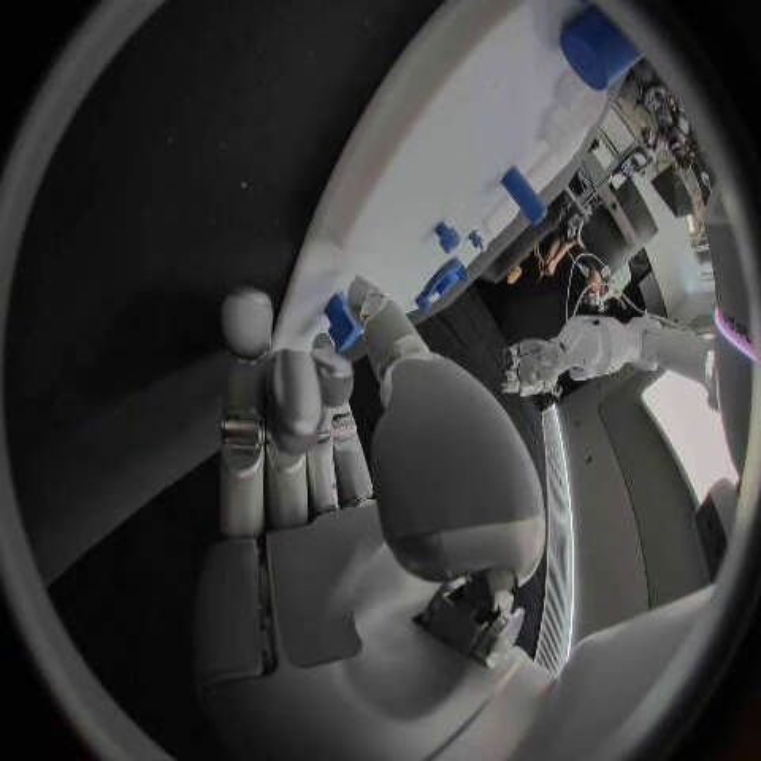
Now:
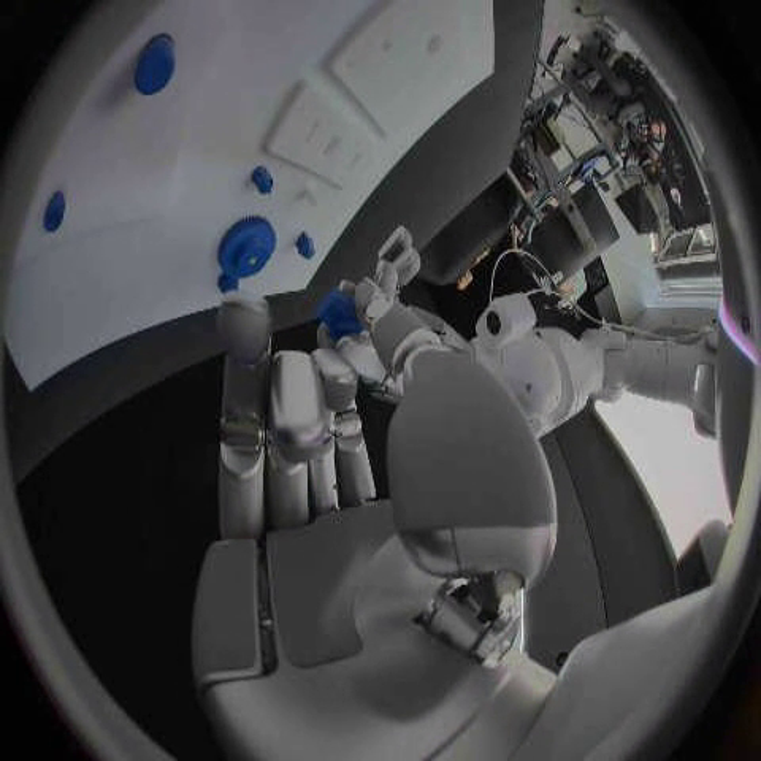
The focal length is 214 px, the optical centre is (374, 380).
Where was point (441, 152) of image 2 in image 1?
hidden
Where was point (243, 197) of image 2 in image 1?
[459, 247]
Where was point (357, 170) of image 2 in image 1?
[501, 226]
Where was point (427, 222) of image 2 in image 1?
[507, 240]
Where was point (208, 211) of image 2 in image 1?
[445, 254]
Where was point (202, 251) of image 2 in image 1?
[426, 277]
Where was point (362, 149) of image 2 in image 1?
[509, 216]
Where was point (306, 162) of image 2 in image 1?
[491, 229]
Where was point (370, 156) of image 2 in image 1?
[509, 217]
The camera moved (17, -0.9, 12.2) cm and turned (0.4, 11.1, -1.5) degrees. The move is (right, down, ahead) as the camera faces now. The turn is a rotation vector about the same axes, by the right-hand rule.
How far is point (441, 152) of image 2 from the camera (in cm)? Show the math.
Same point in image 1: hidden, so can't triangulate
Estimated depth ≈ 24.8 cm
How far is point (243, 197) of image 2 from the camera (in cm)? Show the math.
Same point in image 1: (459, 247)
Lens distortion: too large to triangulate
Estimated depth ≈ 13.3 cm
